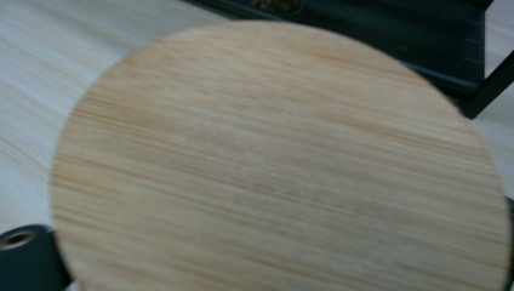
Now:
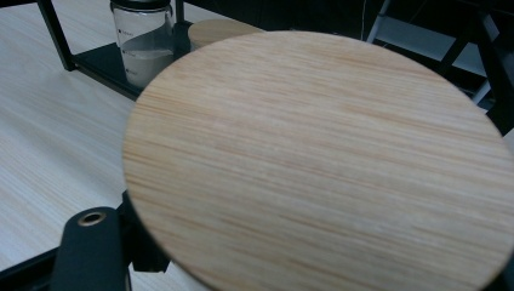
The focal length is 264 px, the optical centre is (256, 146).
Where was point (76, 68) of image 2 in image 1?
out of view
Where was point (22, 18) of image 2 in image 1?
out of view
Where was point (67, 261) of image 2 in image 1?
on the gripper
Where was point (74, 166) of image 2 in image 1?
[119, 48]
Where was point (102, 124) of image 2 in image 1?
[141, 15]
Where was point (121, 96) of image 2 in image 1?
out of view
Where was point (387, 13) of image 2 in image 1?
out of view
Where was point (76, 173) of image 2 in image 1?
[123, 54]
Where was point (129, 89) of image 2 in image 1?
out of view
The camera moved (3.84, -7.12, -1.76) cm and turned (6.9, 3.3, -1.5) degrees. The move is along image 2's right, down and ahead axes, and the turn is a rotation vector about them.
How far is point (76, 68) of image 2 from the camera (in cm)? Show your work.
In image 1: out of view, so can't triangulate
Estimated depth ≈ 32.4 cm
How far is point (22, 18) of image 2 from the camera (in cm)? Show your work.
In image 1: out of view, so can't triangulate
Estimated depth ≈ 39.8 cm
